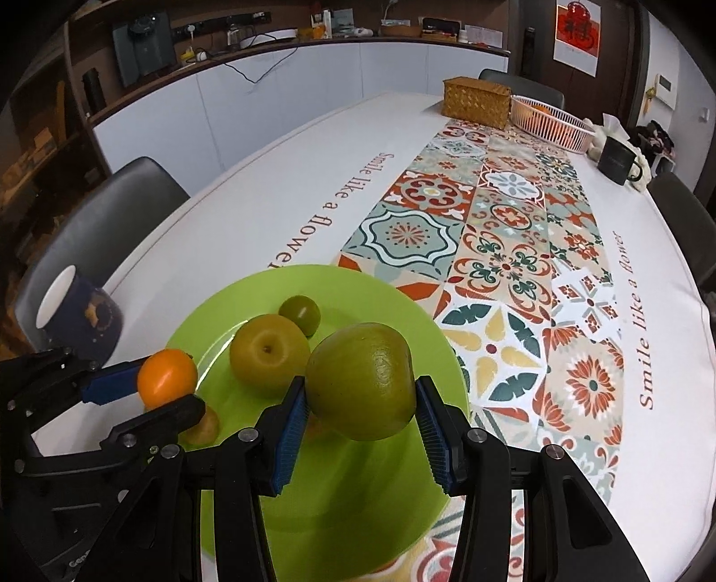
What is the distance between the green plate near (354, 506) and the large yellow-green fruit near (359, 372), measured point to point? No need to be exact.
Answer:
around 4 inches
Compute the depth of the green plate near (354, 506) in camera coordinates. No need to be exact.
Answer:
around 5 inches
